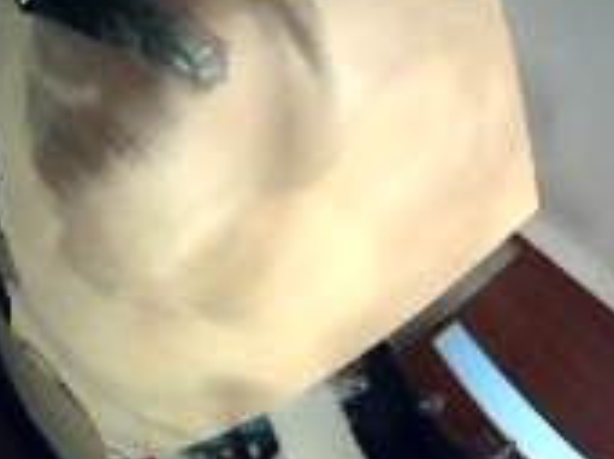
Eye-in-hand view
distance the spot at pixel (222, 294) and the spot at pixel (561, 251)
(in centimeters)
151.2 cm
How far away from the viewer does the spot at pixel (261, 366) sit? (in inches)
9.0 in
